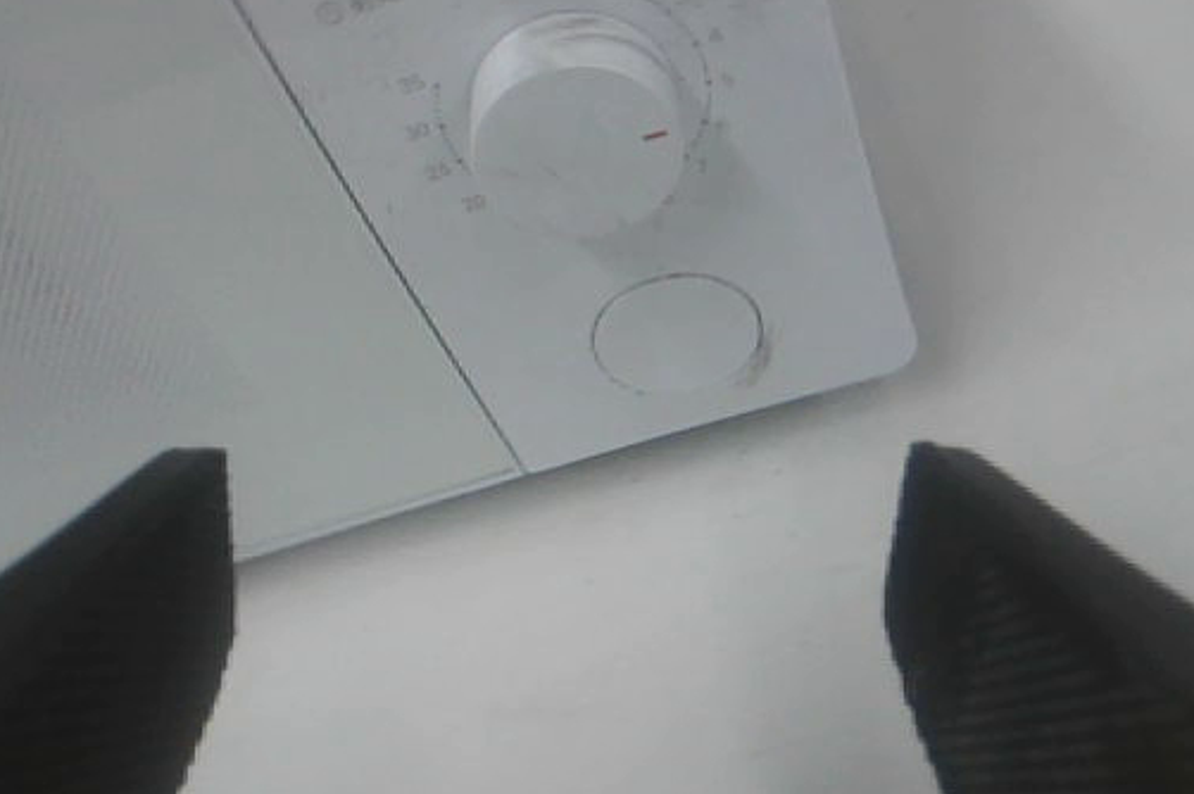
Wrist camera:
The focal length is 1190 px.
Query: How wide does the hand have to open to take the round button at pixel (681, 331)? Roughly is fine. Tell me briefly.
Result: About 4 centimetres, judging by the image.
